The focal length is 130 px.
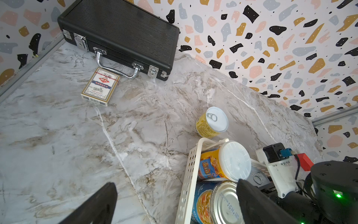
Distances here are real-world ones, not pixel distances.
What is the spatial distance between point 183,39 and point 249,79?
0.350 meters

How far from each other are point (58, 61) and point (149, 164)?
1.104 feet

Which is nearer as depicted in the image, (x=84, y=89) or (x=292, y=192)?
(x=292, y=192)

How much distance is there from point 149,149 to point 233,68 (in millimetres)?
493

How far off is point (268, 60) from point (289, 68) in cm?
9.7

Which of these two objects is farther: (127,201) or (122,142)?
(122,142)

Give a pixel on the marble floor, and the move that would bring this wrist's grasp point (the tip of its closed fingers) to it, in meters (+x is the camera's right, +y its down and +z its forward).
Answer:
[96,145], offset (-0.179, 0.011, 0.185)

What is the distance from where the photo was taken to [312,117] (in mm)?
699

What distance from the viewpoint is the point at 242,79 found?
1.966 feet

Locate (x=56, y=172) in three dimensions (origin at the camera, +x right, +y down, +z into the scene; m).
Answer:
(-0.231, 0.100, 0.240)

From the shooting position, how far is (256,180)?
33.6cm

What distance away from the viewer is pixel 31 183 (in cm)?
22.3

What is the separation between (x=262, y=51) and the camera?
485mm

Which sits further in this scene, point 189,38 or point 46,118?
point 189,38

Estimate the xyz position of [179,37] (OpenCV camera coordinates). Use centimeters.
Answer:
(1.3, -29.4, 50.2)

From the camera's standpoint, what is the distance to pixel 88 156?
0.267 m

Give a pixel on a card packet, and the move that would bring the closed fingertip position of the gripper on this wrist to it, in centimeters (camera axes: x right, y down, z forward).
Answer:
[100,87], offset (-19.2, -11.8, 22.0)

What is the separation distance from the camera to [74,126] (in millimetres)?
279

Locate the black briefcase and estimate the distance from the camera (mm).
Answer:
[120, 36], 346 mm

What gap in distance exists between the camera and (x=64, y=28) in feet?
1.012
